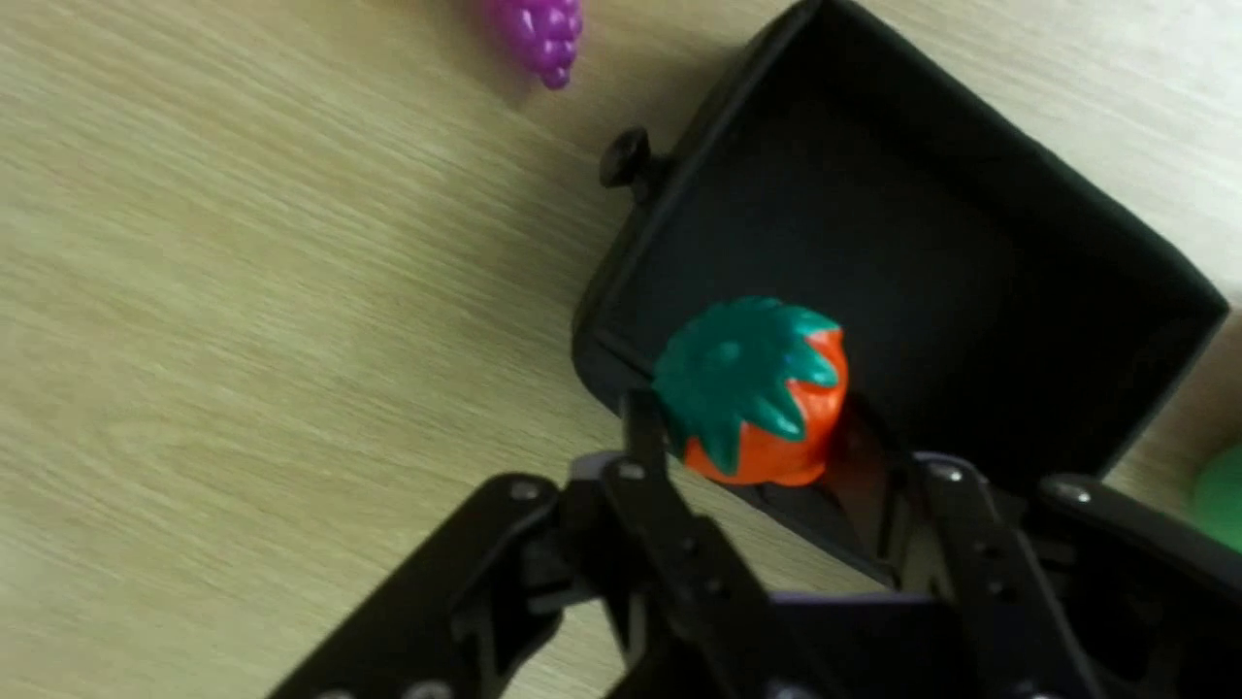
Tell me how wide the toy strawberry is. Give it in cm. Tell me briefly. Looks like 4.3 centimeters.
